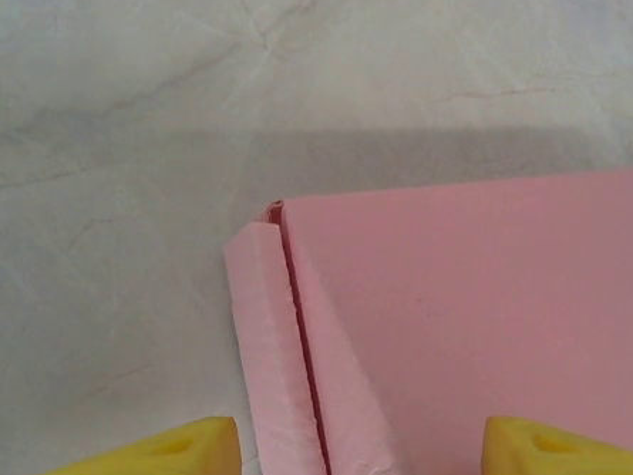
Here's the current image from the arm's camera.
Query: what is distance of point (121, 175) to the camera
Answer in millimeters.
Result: 160 millimeters
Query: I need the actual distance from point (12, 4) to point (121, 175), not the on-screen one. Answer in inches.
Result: 2.1 inches
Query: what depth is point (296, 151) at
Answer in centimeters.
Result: 18.1 centimeters
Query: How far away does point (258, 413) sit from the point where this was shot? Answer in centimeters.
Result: 14.3 centimeters
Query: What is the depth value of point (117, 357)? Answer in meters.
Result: 0.151 meters
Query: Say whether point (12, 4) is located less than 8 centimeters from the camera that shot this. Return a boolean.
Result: False
